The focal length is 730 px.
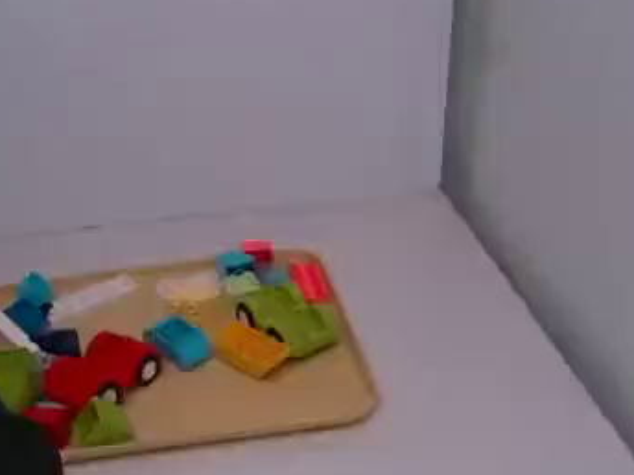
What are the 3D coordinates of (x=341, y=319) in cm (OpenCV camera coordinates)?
(2.2, 7.6, 67.1)

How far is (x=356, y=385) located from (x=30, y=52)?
0.50m

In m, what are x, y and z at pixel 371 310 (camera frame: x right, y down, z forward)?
(0.051, 0.071, 0.700)

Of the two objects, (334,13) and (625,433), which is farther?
(334,13)

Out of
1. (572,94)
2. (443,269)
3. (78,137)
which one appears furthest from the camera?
(78,137)

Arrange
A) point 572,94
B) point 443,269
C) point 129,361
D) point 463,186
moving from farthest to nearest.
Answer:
point 463,186
point 443,269
point 572,94
point 129,361

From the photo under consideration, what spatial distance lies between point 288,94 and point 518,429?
0.46 m

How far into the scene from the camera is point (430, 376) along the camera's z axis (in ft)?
2.01

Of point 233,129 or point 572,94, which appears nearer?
point 572,94

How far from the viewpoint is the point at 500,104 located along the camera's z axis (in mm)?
794

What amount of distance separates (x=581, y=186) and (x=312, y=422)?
0.30 metres

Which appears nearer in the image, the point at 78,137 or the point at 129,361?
the point at 129,361

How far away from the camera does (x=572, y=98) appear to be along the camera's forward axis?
2.116 feet

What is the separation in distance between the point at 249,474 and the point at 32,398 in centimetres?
18.9

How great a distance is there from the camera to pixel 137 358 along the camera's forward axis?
23.19 inches

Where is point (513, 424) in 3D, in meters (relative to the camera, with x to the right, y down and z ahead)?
(0.151, 0.145, 0.560)

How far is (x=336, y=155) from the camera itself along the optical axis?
0.89m

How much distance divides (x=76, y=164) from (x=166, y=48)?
0.17 metres

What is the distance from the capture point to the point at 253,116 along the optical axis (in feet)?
2.77

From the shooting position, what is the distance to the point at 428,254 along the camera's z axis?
0.79 meters

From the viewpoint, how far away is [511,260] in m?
0.79

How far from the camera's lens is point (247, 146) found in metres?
0.86

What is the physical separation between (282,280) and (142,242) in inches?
8.24
